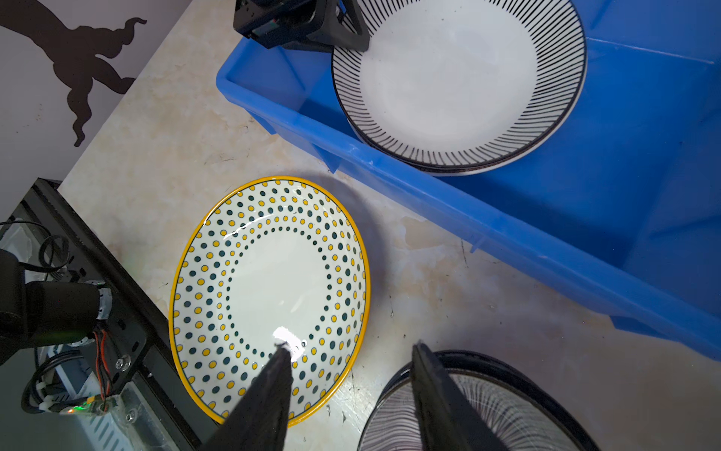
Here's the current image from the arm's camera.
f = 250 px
Query: From the gripper's fingertips, which is farther away: the blue bin at (599, 213) or the dotted plate at (274, 265)?
A: the dotted plate
B: the blue bin
Result: B: the blue bin
Query: Would you say my fingertips are to the left of the black-white geometric plate at (462, 88)?
A: No
B: Yes
Result: B: Yes
Query: Compared to the dotted plate at (274, 265), which way vertically is the black-white geometric plate at (462, 88) in the image, down or up?
A: up
B: down
Result: A: up
